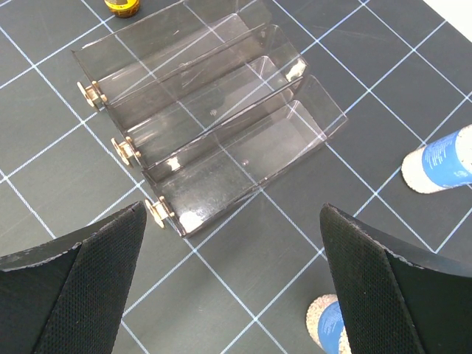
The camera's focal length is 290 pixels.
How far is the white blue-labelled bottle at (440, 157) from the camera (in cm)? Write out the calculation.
Actual size: about 5.4 cm
Edge pixels: (433, 142), (454, 186)
Size in pixels = sqrt((454 - 433)^2 + (186 - 142)^2) = 49 px
Distance from the camera = focal length * actual size / size in pixels = 290 * 5.4 / 49 = 32.0 cm
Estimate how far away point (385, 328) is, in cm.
8.5
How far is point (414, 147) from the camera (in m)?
0.393
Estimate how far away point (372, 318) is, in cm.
9.3
